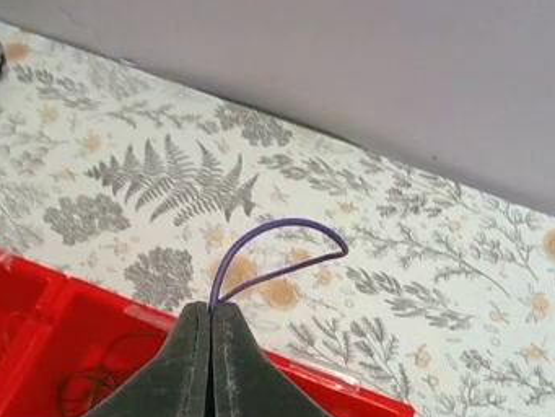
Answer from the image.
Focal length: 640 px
In this picture, how far from the camera is pixel (415, 294) (centimeters)?
53.3 cm
Guess how far pixel (450, 373) is from the lens. Give it in centimeters.
49.5 cm
distance camera pixel (489, 95)
Give it in centimeters.
53.5 cm
Between pixel (450, 373) and pixel (417, 150), what's the distance (centimeters)?
21.3 cm
Please report how much more distance separates the camera from pixel (186, 142) than from pixel (345, 364). Give it in centimeters.
11.6 cm
Can you tell how far pixel (417, 150) is from the camera (centimeters)?
61.1 cm
How far is it from pixel (134, 276) over to pixel (489, 95) (centimeters)?
32.3 cm
Pixel (134, 276) — depth (centimeters)?
51.6 cm
